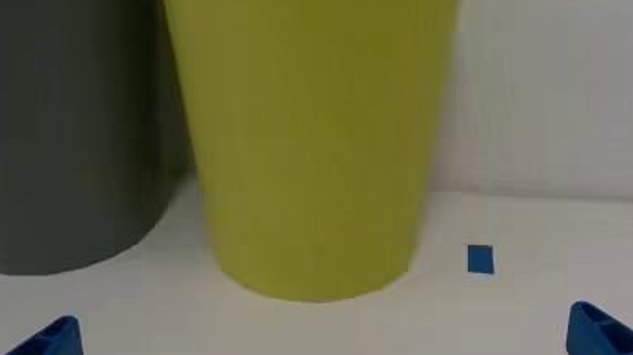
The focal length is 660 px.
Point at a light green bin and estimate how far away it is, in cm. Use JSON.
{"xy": [315, 104], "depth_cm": 37.1}
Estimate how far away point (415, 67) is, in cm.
38.0
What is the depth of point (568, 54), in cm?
52.5
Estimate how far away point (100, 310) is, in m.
0.43
